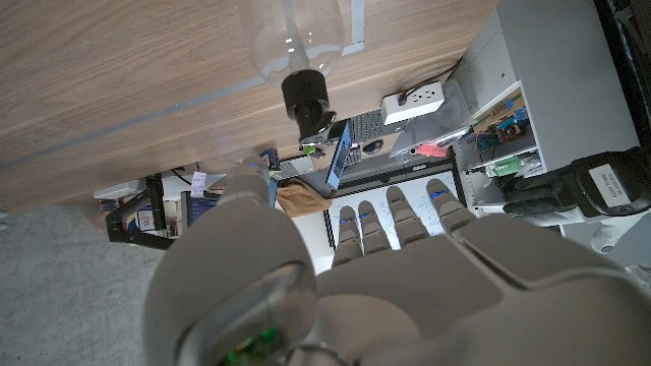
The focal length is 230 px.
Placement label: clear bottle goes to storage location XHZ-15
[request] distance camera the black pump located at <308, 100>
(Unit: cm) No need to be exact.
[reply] 15 centimetres.
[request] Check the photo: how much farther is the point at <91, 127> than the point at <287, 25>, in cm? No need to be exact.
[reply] 28 centimetres.
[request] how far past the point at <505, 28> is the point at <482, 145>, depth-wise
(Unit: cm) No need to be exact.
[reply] 77 centimetres.
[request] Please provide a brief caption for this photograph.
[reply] Robot hand near a wooden table in a cluttered workspace
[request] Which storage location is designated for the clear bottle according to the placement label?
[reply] XHZ-15
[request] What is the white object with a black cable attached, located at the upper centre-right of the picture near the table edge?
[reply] A power strip
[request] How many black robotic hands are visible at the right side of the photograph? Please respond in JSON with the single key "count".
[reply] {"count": 1}
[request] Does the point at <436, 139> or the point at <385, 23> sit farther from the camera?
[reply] The point at <436, 139>.
